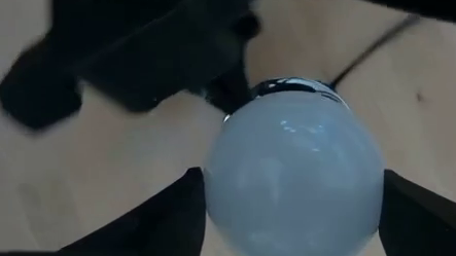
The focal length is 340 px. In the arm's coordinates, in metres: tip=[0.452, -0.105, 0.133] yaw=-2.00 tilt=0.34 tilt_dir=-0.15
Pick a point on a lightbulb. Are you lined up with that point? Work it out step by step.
Lightbulb: pixel (293, 180)
Where the gripper would land: (289, 179)
Error right in the picture ≈ 0.001 m
Error up in the picture ≈ 0.003 m
Picture right, in the arm's axes = (cos(yaw), sin(yaw)) = (cos(-2.00), sin(-2.00)) = (-0.416, -0.909)
Picture up, in the arm's axes = (-sin(yaw), cos(yaw)) = (0.909, -0.416)
Move = error right × picture right + error up × picture up = 0.001 × (-0.416, -0.909) + 0.003 × (0.909, -0.416) = (0.002, -0.002) m
New position = tip + move = (0.452, -0.105) + (0.002, -0.002) = (0.454, -0.107) m
Length of the move = √(0.002² + (-0.002)²) = 0.003 m
Lined up (within 0.02 m)? 0.003 < 0.02, so yes
